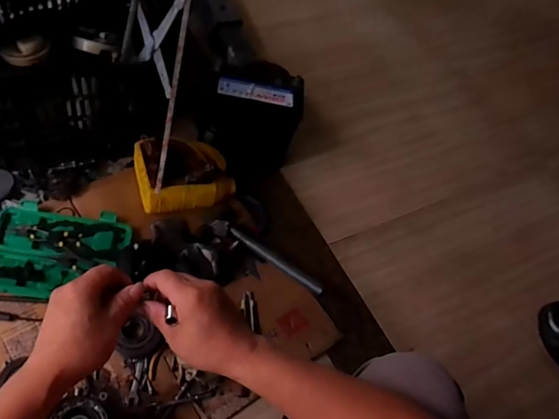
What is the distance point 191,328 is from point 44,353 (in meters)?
0.131

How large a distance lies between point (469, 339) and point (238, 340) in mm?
976

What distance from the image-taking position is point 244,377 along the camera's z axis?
15.77 inches

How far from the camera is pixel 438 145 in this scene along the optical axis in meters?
1.394

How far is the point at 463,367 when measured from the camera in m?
1.193

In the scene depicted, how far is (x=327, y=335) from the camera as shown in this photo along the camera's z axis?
1010 millimetres

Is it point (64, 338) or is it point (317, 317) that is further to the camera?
point (317, 317)

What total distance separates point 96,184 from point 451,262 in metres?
0.927

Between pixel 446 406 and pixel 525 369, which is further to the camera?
pixel 525 369

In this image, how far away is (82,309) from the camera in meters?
0.363

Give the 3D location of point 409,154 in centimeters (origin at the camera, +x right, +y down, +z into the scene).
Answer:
(37.6, -15.4, 145.2)

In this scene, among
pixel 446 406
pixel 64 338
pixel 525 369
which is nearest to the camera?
pixel 64 338

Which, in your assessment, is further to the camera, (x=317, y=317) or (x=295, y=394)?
(x=317, y=317)

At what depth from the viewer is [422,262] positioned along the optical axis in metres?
1.232

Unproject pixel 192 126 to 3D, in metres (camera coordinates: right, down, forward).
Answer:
(-0.246, -0.221, 1.220)

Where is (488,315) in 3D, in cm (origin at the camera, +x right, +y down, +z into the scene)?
(51.8, 28.0, 120.5)

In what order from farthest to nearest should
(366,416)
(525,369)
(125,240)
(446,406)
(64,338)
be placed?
(525,369) > (125,240) > (446,406) > (366,416) > (64,338)

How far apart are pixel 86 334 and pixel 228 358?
5.19 inches

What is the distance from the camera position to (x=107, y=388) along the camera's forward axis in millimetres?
803

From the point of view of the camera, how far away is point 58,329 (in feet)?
1.148

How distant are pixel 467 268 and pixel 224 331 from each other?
0.976 m

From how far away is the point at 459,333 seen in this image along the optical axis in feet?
3.965

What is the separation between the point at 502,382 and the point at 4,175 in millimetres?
1328
